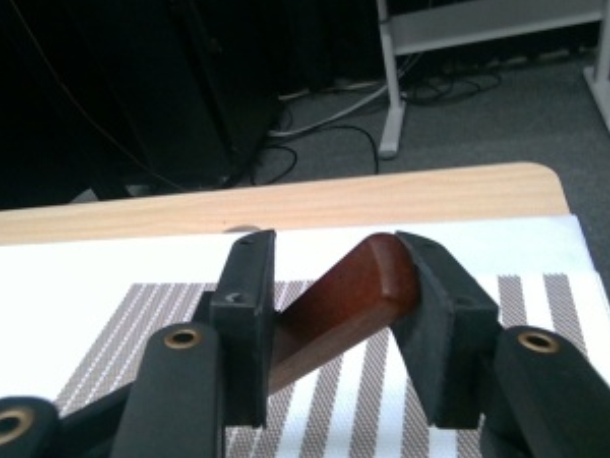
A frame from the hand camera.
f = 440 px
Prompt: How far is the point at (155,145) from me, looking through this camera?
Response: About 1.611m.

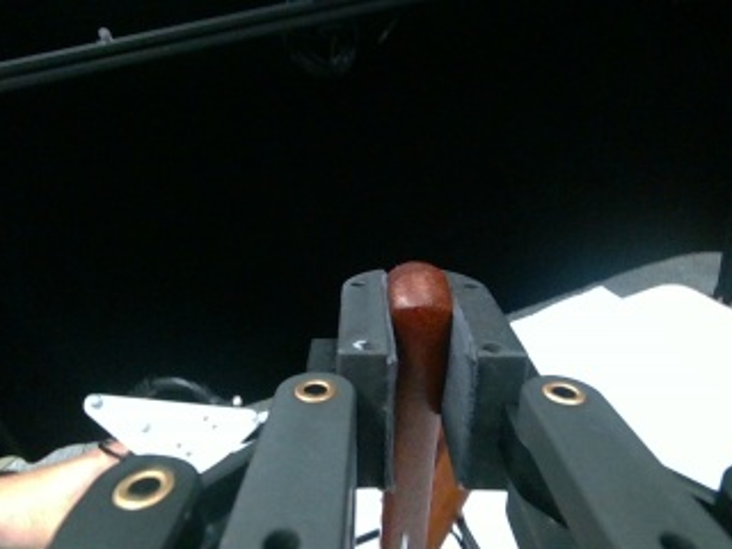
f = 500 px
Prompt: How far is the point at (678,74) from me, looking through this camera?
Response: About 1.136m.

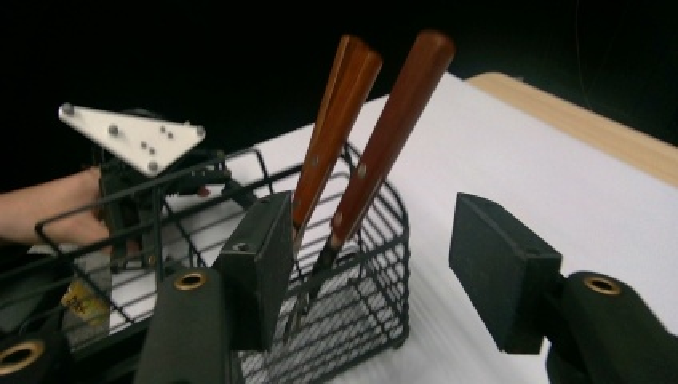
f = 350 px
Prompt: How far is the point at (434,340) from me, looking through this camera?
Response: About 0.249m.

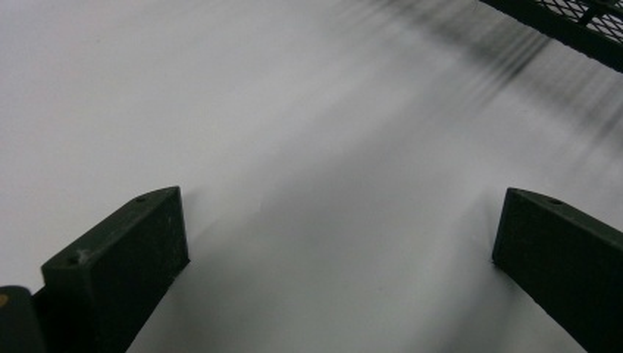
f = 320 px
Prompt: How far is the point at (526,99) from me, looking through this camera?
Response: About 0.166m.

